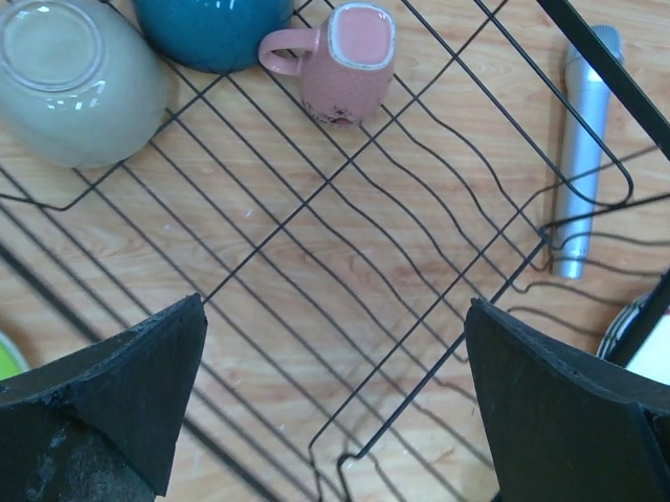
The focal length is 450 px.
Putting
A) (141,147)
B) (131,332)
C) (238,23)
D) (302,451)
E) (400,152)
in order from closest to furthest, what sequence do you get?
(131,332), (238,23), (141,147), (302,451), (400,152)

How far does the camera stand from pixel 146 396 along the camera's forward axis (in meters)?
0.103

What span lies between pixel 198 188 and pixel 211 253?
5.1 cm

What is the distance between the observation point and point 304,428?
36.4 cm

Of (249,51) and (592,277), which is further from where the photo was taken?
(592,277)

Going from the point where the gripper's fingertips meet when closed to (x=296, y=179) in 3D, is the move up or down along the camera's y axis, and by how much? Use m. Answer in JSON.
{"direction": "up", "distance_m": 0.077}

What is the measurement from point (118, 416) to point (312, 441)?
30.0 centimetres

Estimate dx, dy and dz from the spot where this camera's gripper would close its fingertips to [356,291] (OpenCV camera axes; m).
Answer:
(0.018, 0.015, 0.226)

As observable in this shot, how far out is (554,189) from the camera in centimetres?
42.5

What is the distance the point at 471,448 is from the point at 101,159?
0.377 metres

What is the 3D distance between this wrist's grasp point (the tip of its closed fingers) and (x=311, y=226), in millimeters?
227

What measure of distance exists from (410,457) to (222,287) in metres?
0.214

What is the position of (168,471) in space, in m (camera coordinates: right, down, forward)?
(-0.044, 0.059, 0.119)

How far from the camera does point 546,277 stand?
419mm

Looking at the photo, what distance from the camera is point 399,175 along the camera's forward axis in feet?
1.292

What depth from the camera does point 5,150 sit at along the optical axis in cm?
33.7

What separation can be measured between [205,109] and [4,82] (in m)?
0.132

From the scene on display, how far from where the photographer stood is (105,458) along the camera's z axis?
8.6 centimetres

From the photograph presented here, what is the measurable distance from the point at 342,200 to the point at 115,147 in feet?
0.570

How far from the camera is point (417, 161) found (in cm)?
40.0

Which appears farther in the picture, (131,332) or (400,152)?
(400,152)

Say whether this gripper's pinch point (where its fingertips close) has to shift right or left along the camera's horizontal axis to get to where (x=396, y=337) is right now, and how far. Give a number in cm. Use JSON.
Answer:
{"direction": "right", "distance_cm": 5.2}

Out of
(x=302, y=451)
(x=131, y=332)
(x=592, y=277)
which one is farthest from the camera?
(x=592, y=277)

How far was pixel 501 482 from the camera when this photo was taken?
0.384ft

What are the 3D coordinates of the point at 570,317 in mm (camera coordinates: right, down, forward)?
(221, 63, 421)

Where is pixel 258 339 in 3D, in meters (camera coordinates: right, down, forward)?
(-0.061, 0.071, 0.362)
